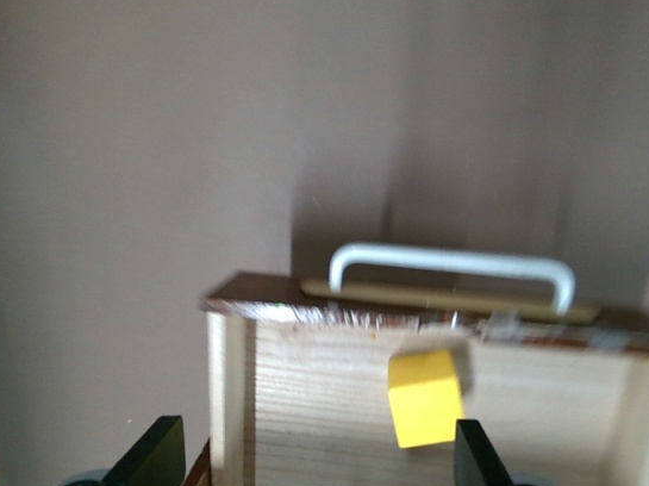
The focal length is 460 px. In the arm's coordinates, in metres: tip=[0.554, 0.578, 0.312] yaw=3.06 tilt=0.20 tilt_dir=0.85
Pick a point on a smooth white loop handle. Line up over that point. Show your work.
Smooth white loop handle: pixel (370, 254)
Spot straight below the gripper: (378, 235)
Error right in the picture ≈ 0.003 m
Error up in the picture ≈ 0.019 m (measured parallel to the ground, though from here the point appears below the landing spot)
Picture right, in the arm's axes = (cos(yaw), sin(yaw)) = (cos(3.06), sin(3.06)) = (-0.997, 0.082)
Picture up, in the arm's axes = (-sin(yaw), cos(yaw)) = (-0.082, -0.997)
Move = error right · picture right + error up · picture up = 0.003 · (-0.997, 0.082) + 0.019 · (-0.082, -0.997) = (-0.005, -0.019) m
Goal = tip + move = (0.554, 0.578) + (-0.005, -0.019) = (0.549, 0.559) m
Distance to move = √((-0.005)² + (-0.019)²) = 0.01965 m
Lined up before the move (within 0.02 m)? 0.01965 < 0.02, so yes
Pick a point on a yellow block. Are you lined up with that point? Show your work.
Yellow block: pixel (424, 382)
Spot straight below the gripper: (378, 235)
Error right in the picture ≈ 0.043 m
Error up in the picture ≈ -0.075 m
Picture right, in the arm's axes = (cos(yaw), sin(yaw)) = (cos(3.06), sin(3.06)) = (-0.997, 0.082)
Picture up, in the arm's axes = (-sin(yaw), cos(yaw)) = (-0.082, -0.997)
Move = error right · picture right + error up · picture up = 0.043 · (-0.997, 0.082) + (-0.075) · (-0.082, -0.997) = (-0.037, 0.078) m
Goal = tip + move = (0.554, 0.578) + (-0.037, 0.078) = (0.517, 0.656) m
Distance to move = √((-0.037)² + 0.078²) = 0.086 m
Lined up (within 0.02 m)? 0.086 ≥ 0.02, so no
